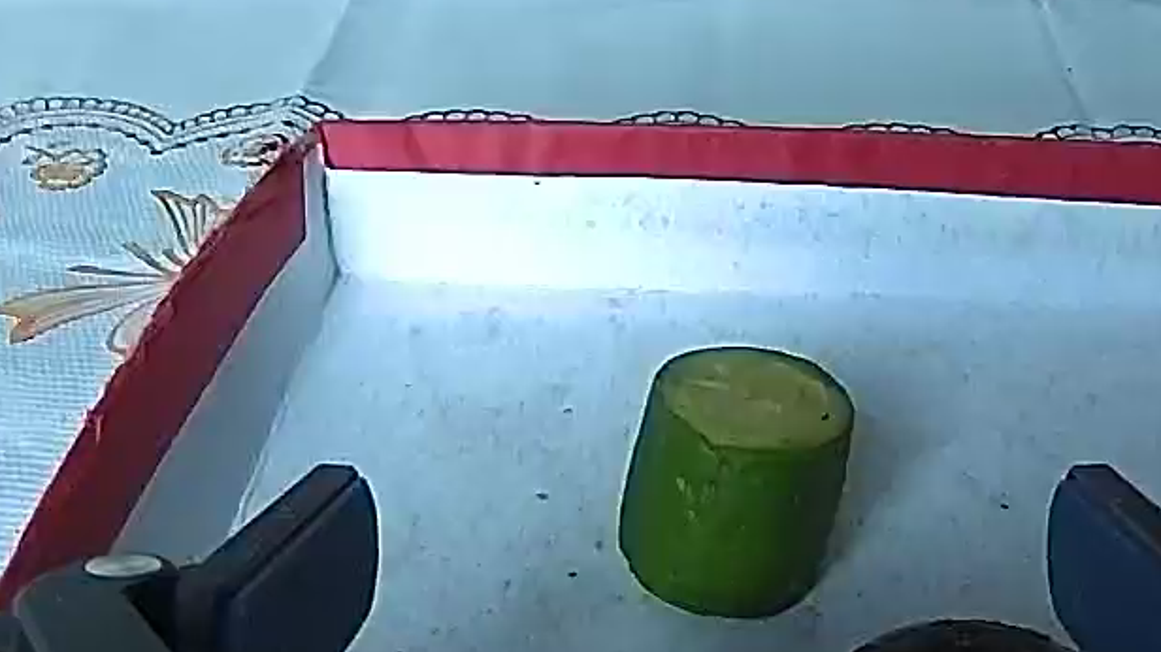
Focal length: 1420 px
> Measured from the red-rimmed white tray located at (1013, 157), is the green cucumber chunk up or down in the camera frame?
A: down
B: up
A
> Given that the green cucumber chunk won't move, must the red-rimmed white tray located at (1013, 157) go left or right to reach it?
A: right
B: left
B
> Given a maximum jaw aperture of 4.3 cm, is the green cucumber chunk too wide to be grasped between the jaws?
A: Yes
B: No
B
